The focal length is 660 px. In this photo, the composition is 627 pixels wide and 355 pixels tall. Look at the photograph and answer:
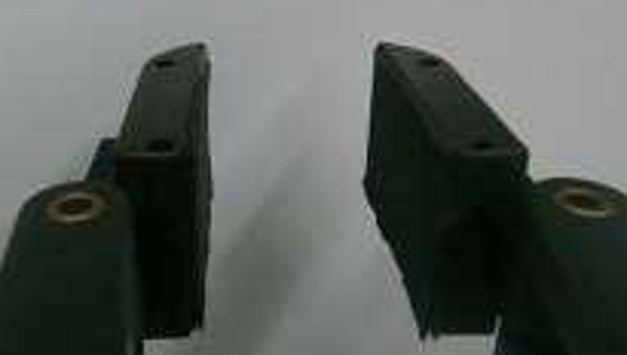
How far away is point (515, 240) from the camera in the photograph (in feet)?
0.257

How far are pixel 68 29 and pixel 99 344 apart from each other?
10.1 cm

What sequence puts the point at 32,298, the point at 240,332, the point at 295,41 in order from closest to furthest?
the point at 32,298 → the point at 240,332 → the point at 295,41

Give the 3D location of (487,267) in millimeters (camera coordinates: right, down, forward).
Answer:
(21, 11, 86)

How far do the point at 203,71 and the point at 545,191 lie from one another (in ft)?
0.170

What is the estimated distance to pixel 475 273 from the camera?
8.7 cm

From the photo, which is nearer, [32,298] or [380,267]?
[32,298]

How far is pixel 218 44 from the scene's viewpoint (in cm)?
14.5

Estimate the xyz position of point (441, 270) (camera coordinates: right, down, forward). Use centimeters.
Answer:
(1.6, 1.2, 8.6)

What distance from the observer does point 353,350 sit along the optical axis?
0.124 metres

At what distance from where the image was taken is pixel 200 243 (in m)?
0.085

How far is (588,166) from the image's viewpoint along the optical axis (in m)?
0.151

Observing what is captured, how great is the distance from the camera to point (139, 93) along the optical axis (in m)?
0.090

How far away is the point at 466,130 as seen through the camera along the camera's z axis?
0.278ft

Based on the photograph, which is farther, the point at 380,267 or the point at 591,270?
the point at 380,267

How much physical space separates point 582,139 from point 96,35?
0.363 feet

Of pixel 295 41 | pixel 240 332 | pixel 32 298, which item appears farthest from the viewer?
pixel 295 41

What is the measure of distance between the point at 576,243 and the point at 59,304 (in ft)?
0.171

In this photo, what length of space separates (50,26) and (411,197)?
0.091m

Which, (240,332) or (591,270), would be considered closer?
(591,270)

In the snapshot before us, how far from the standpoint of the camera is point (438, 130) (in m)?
0.085

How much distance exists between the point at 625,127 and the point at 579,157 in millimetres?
16

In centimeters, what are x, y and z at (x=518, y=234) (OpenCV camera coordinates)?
(2.3, 0.6, 7.8)
